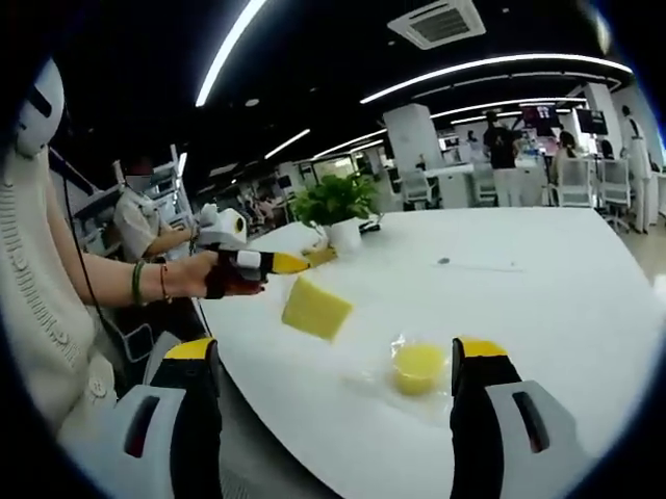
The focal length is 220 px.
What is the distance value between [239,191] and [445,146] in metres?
5.657

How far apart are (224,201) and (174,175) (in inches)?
132.57

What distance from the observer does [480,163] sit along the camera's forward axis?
246.9cm

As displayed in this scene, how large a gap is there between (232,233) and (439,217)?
0.958m

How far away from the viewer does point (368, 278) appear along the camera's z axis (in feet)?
2.132

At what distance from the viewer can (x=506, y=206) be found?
2.183m

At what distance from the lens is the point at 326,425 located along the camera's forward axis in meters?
0.243

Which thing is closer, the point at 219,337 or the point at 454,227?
the point at 219,337

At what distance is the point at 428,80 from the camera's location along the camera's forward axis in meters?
3.568

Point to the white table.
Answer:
[542, 290]

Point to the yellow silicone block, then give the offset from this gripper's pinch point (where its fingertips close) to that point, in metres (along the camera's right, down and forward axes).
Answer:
(317, 308), offset (-0.033, 0.028, 0.160)

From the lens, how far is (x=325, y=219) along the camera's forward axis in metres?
0.889

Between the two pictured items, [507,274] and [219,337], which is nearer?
[507,274]

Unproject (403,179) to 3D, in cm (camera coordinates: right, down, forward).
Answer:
(121.9, -119.0, 363.2)

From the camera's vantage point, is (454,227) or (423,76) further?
(423,76)

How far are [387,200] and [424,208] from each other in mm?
1485

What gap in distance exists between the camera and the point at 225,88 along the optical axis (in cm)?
222.3

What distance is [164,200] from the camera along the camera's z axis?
72.81 inches

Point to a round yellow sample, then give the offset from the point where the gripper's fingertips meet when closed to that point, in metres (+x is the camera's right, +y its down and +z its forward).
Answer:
(418,367), offset (0.110, 0.119, 0.137)

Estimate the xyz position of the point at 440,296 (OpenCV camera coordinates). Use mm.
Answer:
(245, 116, 455)
